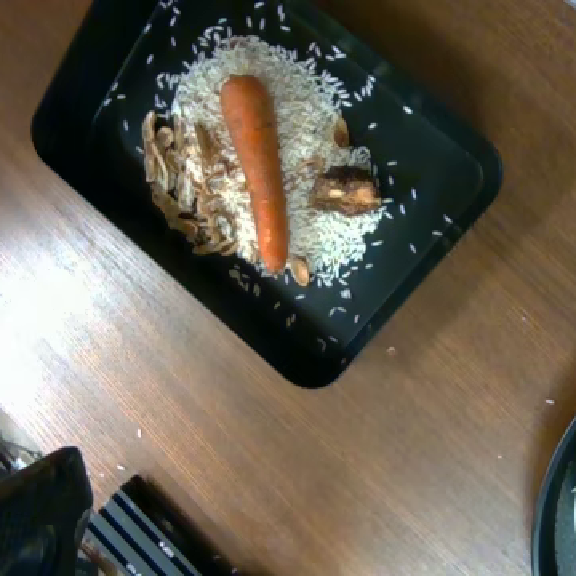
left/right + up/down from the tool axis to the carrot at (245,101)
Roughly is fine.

Left: 6 cm / up: 4 cm.

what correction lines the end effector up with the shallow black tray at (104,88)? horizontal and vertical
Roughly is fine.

Left: 17 cm / up: 4 cm.

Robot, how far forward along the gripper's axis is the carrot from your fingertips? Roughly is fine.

27 cm.

